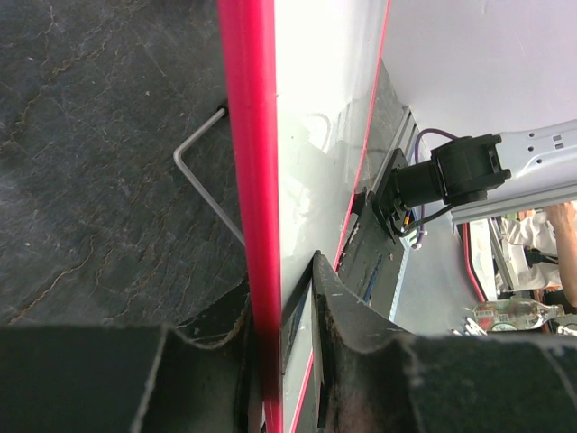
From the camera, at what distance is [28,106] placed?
166 mm

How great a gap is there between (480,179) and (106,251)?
433 mm

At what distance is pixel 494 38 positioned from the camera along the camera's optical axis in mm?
637

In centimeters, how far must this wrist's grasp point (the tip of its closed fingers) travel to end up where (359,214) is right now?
30.0

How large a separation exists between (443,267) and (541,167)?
0.306 meters

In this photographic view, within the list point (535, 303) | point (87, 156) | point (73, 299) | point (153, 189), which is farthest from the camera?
point (535, 303)

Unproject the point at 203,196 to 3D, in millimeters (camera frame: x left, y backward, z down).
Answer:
(62, -240, -14)

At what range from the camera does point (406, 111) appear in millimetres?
748

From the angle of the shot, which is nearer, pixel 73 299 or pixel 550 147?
pixel 73 299

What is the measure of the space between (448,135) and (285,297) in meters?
0.774

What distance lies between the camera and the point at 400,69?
72.1 cm

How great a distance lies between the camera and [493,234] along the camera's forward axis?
1315 millimetres

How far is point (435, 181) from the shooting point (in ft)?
1.619

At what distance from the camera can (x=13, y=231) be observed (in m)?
0.150

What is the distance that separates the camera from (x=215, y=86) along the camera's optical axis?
0.276m

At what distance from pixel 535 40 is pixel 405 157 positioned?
0.308m

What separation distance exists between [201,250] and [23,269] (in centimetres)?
9.7

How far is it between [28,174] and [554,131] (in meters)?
0.517

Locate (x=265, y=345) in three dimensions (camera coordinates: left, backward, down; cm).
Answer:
(0.7, -8.9, 3.2)

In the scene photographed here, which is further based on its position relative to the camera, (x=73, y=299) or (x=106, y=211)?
(x=106, y=211)

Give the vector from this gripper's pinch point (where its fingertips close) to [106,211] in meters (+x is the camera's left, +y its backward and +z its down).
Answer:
(0.096, -0.036, -0.023)

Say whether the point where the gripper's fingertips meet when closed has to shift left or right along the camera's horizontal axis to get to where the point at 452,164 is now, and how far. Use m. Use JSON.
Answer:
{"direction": "right", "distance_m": 0.212}

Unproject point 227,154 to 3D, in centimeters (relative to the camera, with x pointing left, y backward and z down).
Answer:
(5.1, -27.0, -4.8)

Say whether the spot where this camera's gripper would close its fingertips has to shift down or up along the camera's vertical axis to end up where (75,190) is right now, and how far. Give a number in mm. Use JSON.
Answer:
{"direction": "up", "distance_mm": 33}

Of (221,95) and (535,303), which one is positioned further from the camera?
(535,303)

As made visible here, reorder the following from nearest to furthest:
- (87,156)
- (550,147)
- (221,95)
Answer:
(87,156) → (221,95) → (550,147)

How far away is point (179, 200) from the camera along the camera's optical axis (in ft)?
0.738
